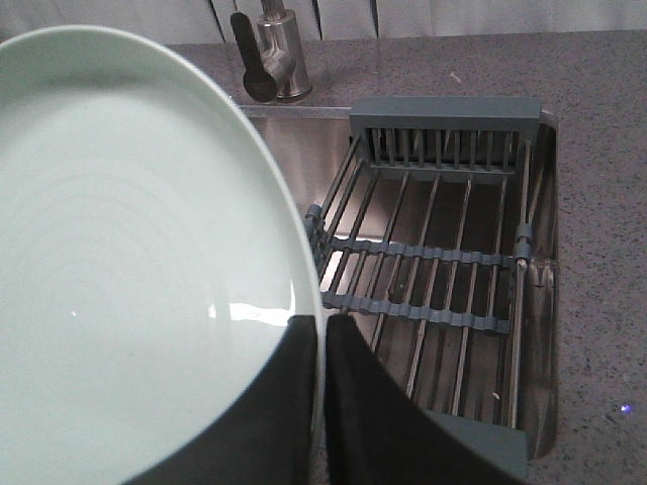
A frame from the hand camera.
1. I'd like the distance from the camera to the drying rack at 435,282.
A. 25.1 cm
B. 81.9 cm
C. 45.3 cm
C. 45.3 cm
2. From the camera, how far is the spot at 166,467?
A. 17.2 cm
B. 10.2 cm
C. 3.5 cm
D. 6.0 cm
D. 6.0 cm
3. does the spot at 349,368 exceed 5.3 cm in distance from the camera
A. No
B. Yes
B. Yes
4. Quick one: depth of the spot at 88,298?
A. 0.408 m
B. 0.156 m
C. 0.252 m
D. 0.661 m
B. 0.156 m
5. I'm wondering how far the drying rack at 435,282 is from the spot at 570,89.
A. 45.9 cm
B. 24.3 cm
B. 24.3 cm
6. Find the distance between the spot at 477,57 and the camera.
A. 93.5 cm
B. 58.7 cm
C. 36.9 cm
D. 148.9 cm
B. 58.7 cm
